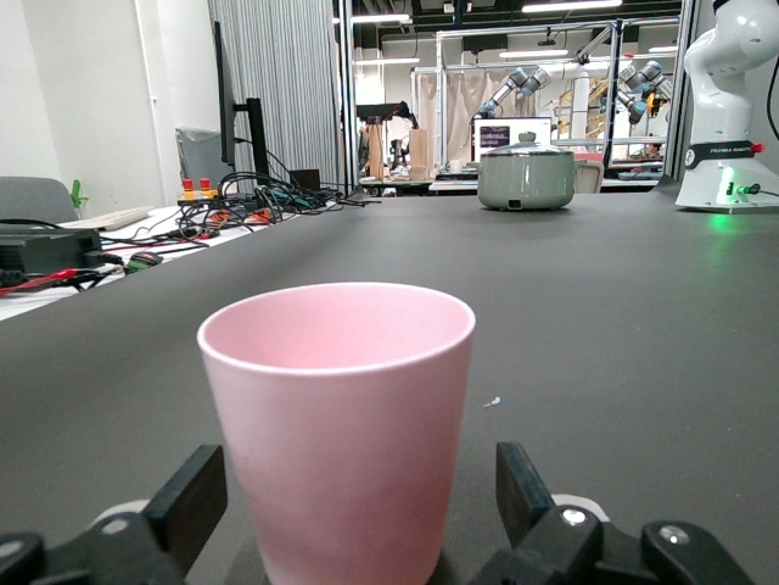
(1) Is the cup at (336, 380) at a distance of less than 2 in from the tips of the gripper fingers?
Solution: No
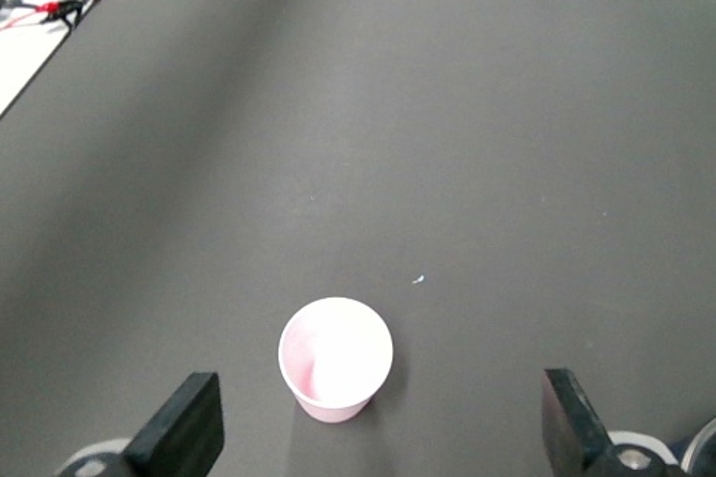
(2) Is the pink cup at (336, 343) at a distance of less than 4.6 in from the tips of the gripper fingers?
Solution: No
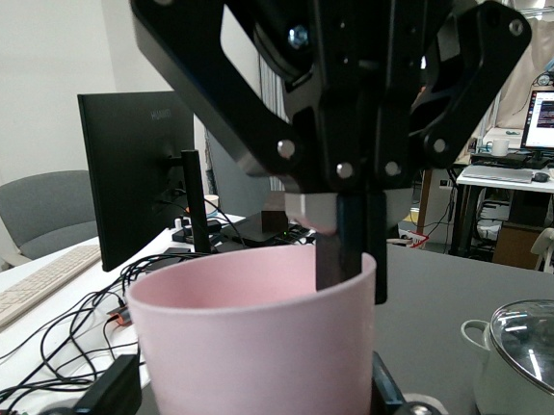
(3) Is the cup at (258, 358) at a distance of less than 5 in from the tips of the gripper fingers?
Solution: Yes
